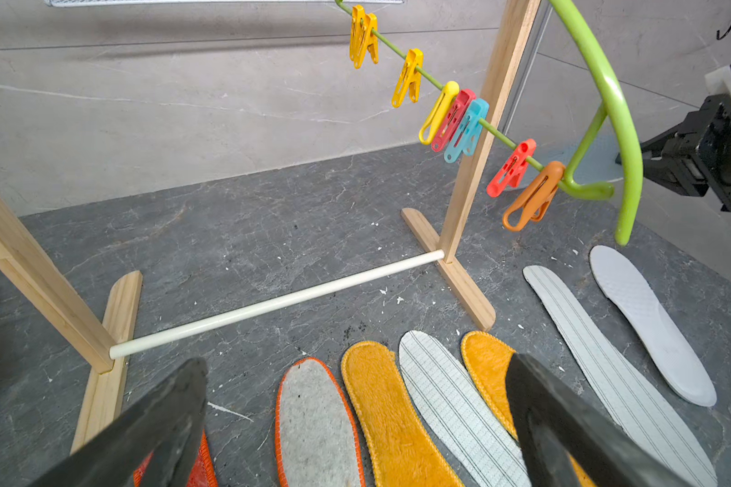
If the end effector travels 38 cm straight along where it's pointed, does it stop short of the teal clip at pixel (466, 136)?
no
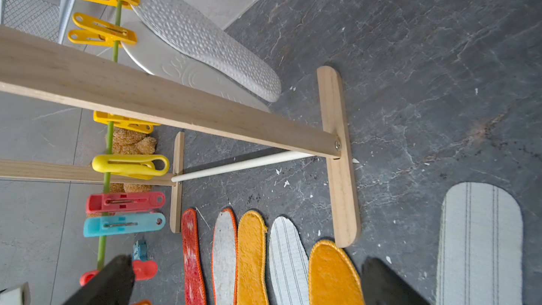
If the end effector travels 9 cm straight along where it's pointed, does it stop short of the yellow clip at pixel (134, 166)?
yes
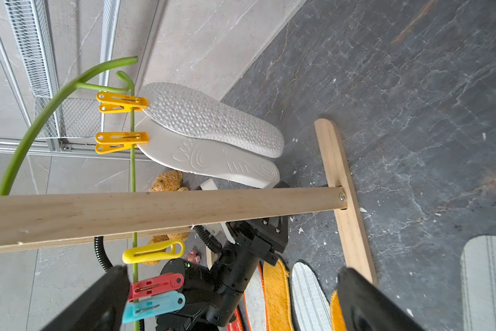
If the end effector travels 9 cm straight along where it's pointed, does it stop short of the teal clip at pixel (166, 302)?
no
